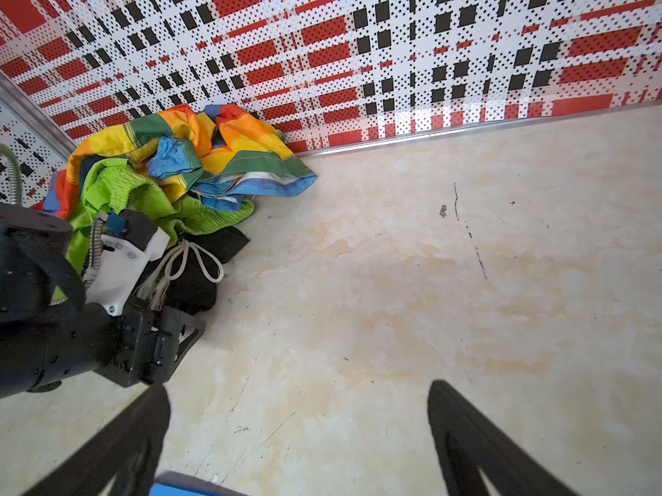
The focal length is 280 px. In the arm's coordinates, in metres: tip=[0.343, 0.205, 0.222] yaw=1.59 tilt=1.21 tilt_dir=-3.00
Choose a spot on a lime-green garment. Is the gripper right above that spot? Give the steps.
Lime-green garment: at (116, 188)
Going straight down, the gripper lands at: (371, 464)
Offset right in the image: about -0.265 m
Offset up in the image: about 0.265 m
Image right, in the arm's axes = (cos(yaw), sin(yaw)) = (cos(1.59), sin(1.59)) = (-0.019, 1.000)
Image up, in the arm's axes = (-sin(yaw), cos(yaw)) = (-1.000, -0.019)
Move = offset right * image right + offset up * image up = -0.265 * (-0.019, 1.000) + 0.265 * (-1.000, -0.019) = (-0.260, -0.270) m
New position = tip + move = (0.343, 0.205) + (-0.260, -0.270) = (0.083, -0.065) m
Length of the move = sqrt((-0.260)^2 + (-0.270)^2) = 0.375 m
Lined up (within 0.02 m)? 0.375 >= 0.02, so no
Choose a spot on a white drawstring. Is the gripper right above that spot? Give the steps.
White drawstring: at (154, 288)
Going straight down, the gripper lands at: (371, 464)
Offset right in the image: about -0.246 m
Offset up in the image: about 0.178 m
Image right, in the arm's axes = (cos(yaw), sin(yaw)) = (cos(1.59), sin(1.59)) = (-0.019, 1.000)
Image up, in the arm's axes = (-sin(yaw), cos(yaw)) = (-1.000, -0.019)
Move = offset right * image right + offset up * image up = -0.246 * (-0.019, 1.000) + 0.178 * (-1.000, -0.019) = (-0.173, -0.249) m
New position = tip + move = (0.343, 0.205) + (-0.173, -0.249) = (0.170, -0.044) m
Length of the move = sqrt((-0.173)^2 + (-0.249)^2) = 0.303 m
Lined up (within 0.02 m)? 0.303 >= 0.02, so no
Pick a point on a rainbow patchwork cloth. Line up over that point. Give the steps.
Rainbow patchwork cloth: at (215, 153)
Going straight down, the gripper lands at: (371, 464)
Offset right in the image: about -0.171 m
Offset up in the image: about 0.372 m
Image right, in the arm's axes = (cos(yaw), sin(yaw)) = (cos(1.59), sin(1.59)) = (-0.019, 1.000)
Image up, in the arm's axes = (-sin(yaw), cos(yaw)) = (-1.000, -0.019)
Move = offset right * image right + offset up * image up = -0.171 * (-0.019, 1.000) + 0.372 * (-1.000, -0.019) = (-0.369, -0.178) m
New position = tip + move = (0.343, 0.205) + (-0.369, -0.178) = (-0.026, 0.027) m
Length of the move = sqrt((-0.369)^2 + (-0.178)^2) = 0.410 m
Lined up to begin with (within 0.02 m)? 0.410 >= 0.02, so no
